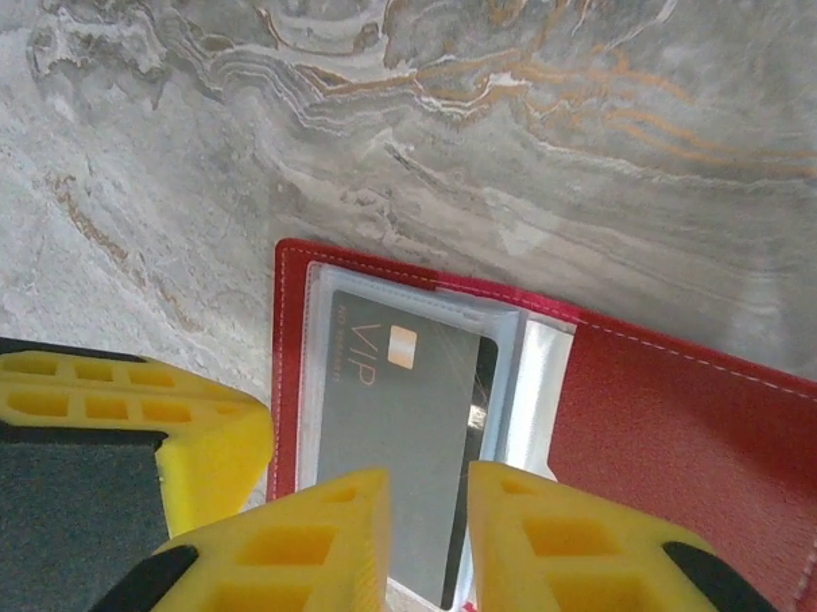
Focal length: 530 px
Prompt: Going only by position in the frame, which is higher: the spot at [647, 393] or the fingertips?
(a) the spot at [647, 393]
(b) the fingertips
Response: a

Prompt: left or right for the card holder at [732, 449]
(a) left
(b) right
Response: b

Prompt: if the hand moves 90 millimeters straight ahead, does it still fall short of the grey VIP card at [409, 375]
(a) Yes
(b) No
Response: b

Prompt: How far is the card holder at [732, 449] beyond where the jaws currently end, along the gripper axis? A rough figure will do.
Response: 21 millimeters.

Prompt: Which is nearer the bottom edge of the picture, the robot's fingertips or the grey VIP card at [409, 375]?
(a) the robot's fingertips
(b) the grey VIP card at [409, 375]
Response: a

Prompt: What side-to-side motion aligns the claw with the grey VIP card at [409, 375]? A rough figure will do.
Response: 5 millimeters left.

